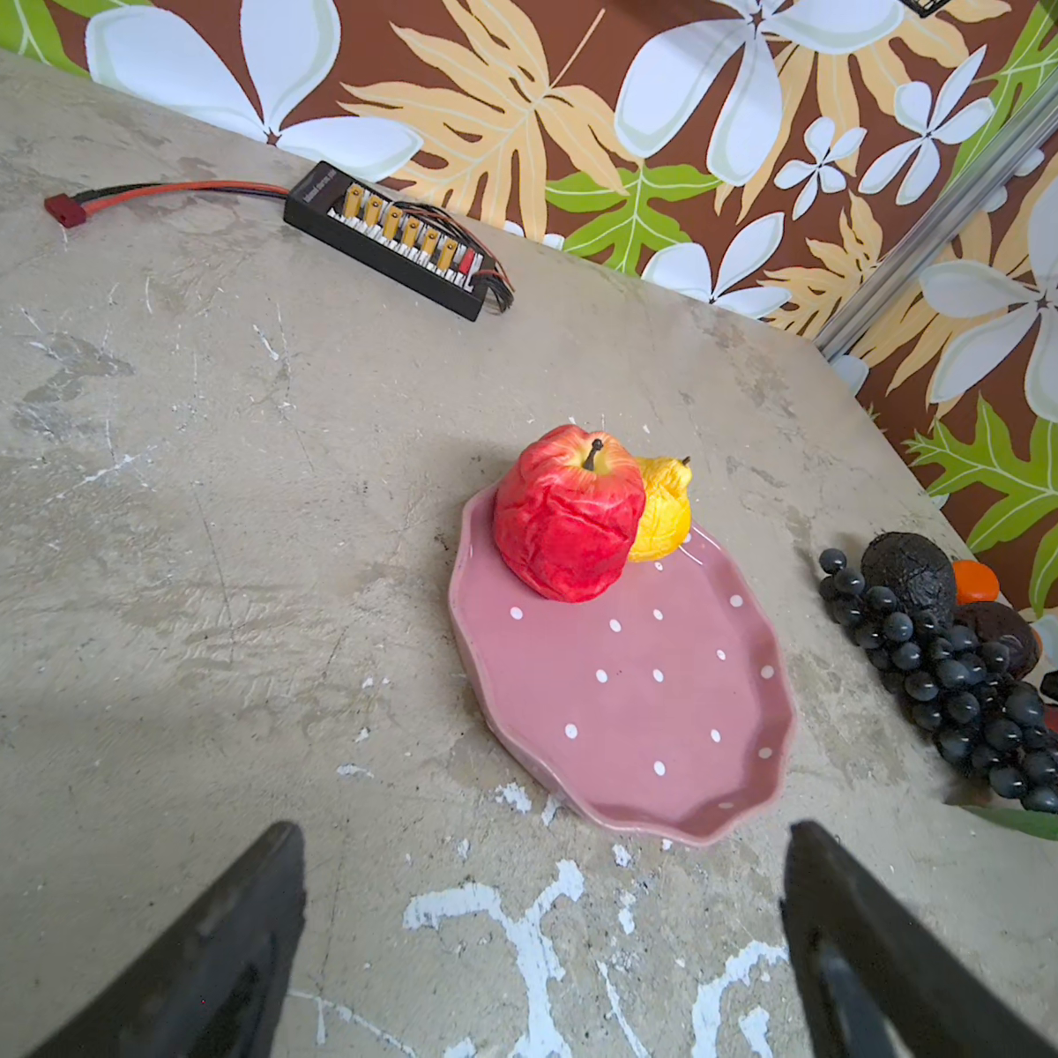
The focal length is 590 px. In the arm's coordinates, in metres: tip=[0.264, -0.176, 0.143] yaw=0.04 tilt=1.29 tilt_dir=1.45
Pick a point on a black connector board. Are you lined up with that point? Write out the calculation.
Black connector board: at (387, 233)
Spot straight below the gripper: (340, 994)
Gap right in the picture ≈ -0.068 m, ignoring height (the point only appears right of the landing spot because of the viewpoint)
Gap up in the picture ≈ 0.395 m
Picture right, in the arm's axes = (cos(yaw), sin(yaw)) = (cos(0.04), sin(0.04)) = (0.999, 0.040)
Picture up, in the arm's axes = (-sin(yaw), cos(yaw)) = (-0.040, 0.999)
Move = gap right * picture right + gap up * picture up = -0.068 * (0.999, 0.040) + 0.395 * (-0.040, 0.999) = (-0.084, 0.392) m
Target = tip + move = (0.264, -0.176) + (-0.084, 0.392) = (0.180, 0.216) m
Length of the move = sqrt((-0.084)^2 + 0.392^2) = 0.401 m
Lined up (within 0.02 m)? 0.401 >= 0.02, so no
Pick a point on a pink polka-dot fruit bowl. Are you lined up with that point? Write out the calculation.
Pink polka-dot fruit bowl: at (634, 689)
Spot straight below the gripper: (340, 994)
Gap right in the picture ≈ 0.112 m
Gap up in the picture ≈ 0.118 m
Picture right, in the arm's axes = (cos(yaw), sin(yaw)) = (cos(0.04), sin(0.04)) = (0.999, 0.040)
Picture up, in the arm's axes = (-sin(yaw), cos(yaw)) = (-0.040, 0.999)
Move = gap right * picture right + gap up * picture up = 0.112 * (0.999, 0.040) + 0.118 * (-0.040, 0.999) = (0.107, 0.122) m
Target = tip + move = (0.264, -0.176) + (0.107, 0.122) = (0.371, -0.054) m
Length of the move = sqrt(0.107^2 + 0.122^2) = 0.162 m
Lined up (within 0.02 m)? 0.162 >= 0.02, so no
